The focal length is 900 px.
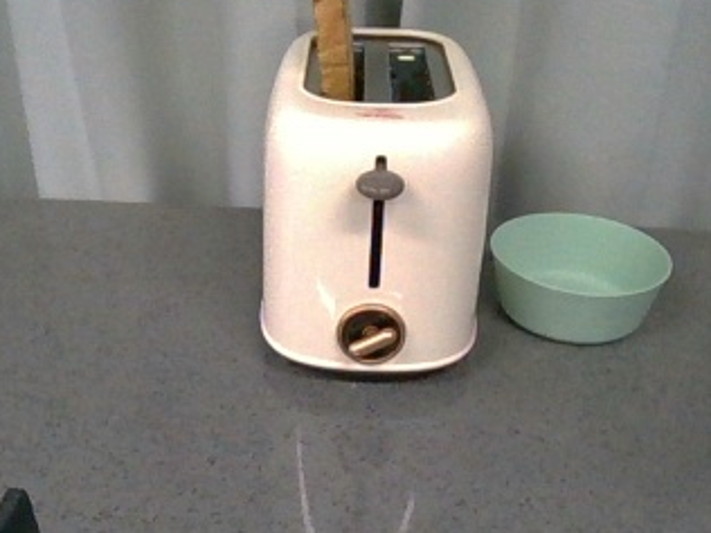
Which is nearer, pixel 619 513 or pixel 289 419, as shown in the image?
pixel 619 513

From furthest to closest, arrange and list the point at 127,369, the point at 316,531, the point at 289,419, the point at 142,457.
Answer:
the point at 127,369 > the point at 289,419 > the point at 142,457 > the point at 316,531

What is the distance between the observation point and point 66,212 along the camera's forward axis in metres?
0.77

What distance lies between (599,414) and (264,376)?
203 millimetres

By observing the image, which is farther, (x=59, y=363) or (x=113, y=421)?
(x=59, y=363)

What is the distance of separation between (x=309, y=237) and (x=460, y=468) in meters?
0.15

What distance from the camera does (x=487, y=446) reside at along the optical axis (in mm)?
502

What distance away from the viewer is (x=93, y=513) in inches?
17.22

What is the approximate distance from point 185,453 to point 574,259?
13.32 inches

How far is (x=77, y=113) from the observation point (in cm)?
72.5

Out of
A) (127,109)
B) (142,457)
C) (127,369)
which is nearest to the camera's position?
(142,457)

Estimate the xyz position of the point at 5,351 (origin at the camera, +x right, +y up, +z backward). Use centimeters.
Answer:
(-22.6, -5.5, -56.6)

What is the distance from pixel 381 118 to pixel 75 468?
24.7 centimetres

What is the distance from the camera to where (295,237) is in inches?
19.73

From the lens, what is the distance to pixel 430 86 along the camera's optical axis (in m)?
0.56

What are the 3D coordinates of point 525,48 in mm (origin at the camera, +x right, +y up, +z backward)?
(130, 168, -718)

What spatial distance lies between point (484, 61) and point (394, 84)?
6.79 inches

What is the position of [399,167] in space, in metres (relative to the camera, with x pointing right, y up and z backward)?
(0.022, 0.050, -0.473)

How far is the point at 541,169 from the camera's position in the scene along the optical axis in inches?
29.92

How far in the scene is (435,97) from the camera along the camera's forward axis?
0.53 meters

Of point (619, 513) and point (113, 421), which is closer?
point (619, 513)

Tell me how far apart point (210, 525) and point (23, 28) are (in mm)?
450

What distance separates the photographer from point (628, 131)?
2.381ft
